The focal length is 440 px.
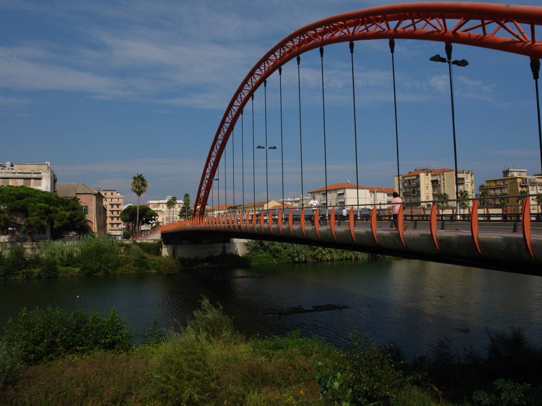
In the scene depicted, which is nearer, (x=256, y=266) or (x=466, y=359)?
(x=466, y=359)

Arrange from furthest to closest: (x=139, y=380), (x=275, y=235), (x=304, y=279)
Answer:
(x=304, y=279) → (x=275, y=235) → (x=139, y=380)

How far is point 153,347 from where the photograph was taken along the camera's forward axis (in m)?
17.3

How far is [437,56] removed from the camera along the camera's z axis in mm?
14894

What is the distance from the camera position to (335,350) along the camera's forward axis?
17.0m

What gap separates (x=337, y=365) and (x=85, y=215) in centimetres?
5649

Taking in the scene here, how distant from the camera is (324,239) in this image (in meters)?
16.3

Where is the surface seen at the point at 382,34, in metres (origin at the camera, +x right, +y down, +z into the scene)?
(4.83, -7.27, 19.12)

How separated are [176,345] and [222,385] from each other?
1803mm

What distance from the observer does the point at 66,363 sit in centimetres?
1555

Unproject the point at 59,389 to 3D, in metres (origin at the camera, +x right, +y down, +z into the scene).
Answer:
(-6.18, 5.45, 12.88)

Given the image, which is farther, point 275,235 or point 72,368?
point 275,235

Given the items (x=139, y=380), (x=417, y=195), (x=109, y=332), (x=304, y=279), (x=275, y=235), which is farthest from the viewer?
(x=417, y=195)

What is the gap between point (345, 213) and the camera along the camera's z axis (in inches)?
890

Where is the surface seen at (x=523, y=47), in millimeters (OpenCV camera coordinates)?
(6301, -3884, 11072)

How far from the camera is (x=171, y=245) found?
56421mm

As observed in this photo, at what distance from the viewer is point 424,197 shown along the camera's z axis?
64575mm

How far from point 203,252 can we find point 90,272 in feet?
45.6

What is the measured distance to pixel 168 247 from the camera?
5679 centimetres

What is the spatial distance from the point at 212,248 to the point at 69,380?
4325 centimetres

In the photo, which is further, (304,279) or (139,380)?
(304,279)

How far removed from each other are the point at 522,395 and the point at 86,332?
15.4 meters

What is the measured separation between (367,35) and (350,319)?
14667 millimetres
